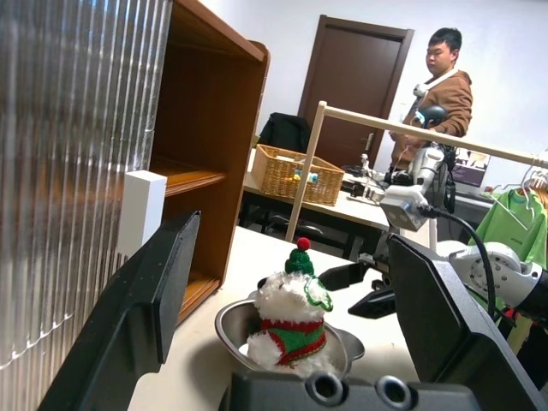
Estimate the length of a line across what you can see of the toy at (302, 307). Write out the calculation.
Actual span ≈ 7.5 cm
Edges: (258, 310), (331, 306)
Apparent span = √((331 − 258)² + (310 − 306)²) = 73 px
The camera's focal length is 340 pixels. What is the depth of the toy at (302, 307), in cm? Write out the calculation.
Distance = focal length × actual span / apparent span = 340 × 7.5 / 73 = 34.9 cm
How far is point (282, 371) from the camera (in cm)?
33.3
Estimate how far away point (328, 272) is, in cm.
44.8
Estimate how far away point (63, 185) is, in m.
0.179
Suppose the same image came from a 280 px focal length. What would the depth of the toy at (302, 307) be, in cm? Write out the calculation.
Distance = focal length × actual span / apparent span = 280 × 7.5 / 73 = 28.8 cm
